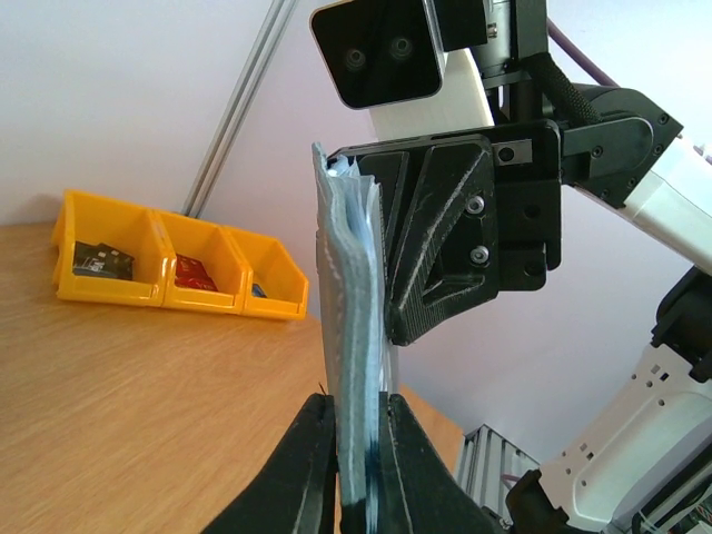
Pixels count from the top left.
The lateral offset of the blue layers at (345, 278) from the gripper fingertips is 0.2 centimeters to the left.
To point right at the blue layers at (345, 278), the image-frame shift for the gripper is up.
